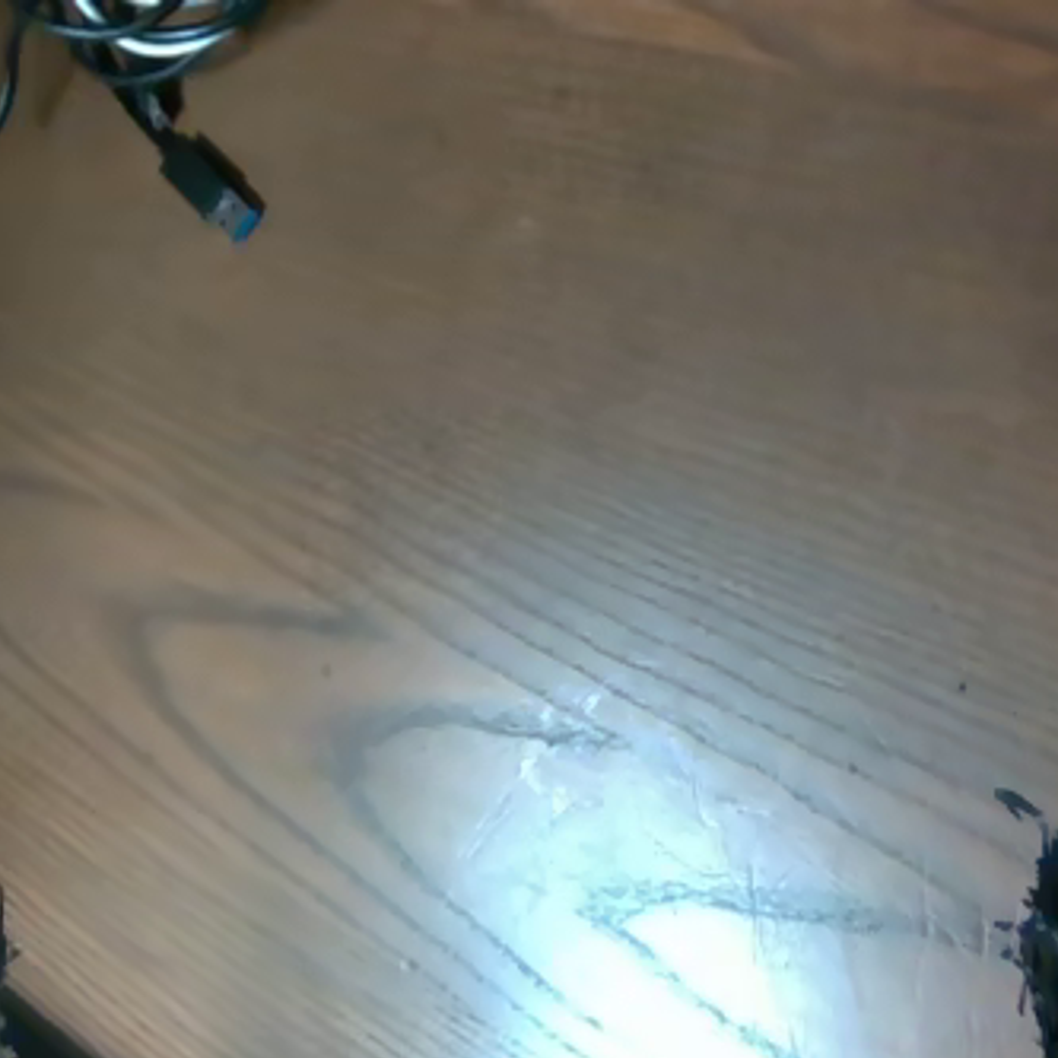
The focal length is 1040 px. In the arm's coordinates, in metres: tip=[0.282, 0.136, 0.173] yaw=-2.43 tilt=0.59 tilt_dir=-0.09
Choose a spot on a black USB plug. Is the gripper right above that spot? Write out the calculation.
Black USB plug: pixel (208, 179)
Spot straight below the gripper: (803, 693)
Gap right in the picture ~ -0.184 m
Gap up in the picture ~ 0.154 m
Picture right, in the arm's axes = (cos(yaw), sin(yaw)) = (cos(-2.43), sin(-2.43)) = (-0.757, -0.653)
Picture up, in the arm's axes = (-sin(yaw), cos(yaw)) = (0.653, -0.757)
Move = gap right * picture right + gap up * picture up = -0.184 * (-0.757, -0.653) + 0.154 * (0.653, -0.757) = (0.240, 0.004) m
New position = tip + move = (0.282, 0.136) + (0.240, 0.004) = (0.522, 0.140) m
Length of the move = sqrt(0.240**2 + 0.004**2) = 0.240 m
Lined up (within 0.02 m)? 0.240 >= 0.02, so no
